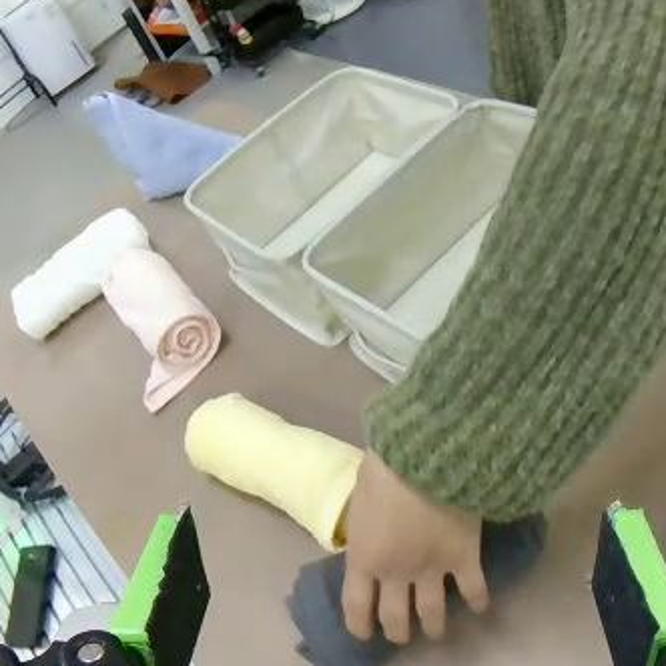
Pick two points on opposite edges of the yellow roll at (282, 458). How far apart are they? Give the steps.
Physical span ~ 7.4 cm
Edges: (258, 496), (302, 427)
Span in pixels = sqrt((302 - 258)**2 + (496 - 427)**2) = 82 px
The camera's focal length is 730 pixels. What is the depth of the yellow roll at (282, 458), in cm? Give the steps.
Distance = focal length * physical span / span in pixels = 730 * 7.4 / 82 = 65.9 cm
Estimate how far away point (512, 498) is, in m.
0.39
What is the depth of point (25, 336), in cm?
99.5
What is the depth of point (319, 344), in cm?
79.3
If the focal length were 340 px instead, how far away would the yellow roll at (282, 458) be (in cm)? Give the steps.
Distance = focal length * physical span / span in pixels = 340 * 7.4 / 82 = 30.7 cm
